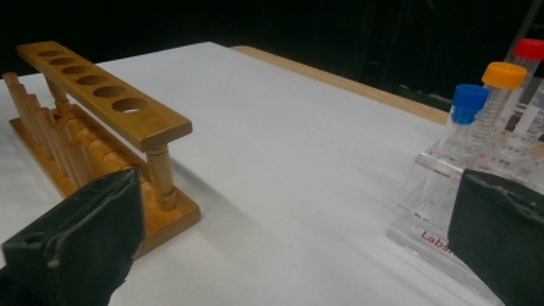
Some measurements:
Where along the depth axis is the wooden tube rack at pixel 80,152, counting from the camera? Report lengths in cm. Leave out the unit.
20.4
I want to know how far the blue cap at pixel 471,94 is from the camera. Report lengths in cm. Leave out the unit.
16.9
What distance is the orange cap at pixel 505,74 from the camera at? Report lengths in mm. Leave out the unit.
193
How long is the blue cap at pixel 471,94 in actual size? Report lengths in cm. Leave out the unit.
2.1
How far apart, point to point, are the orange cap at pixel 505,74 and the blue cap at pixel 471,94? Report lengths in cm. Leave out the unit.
4.8
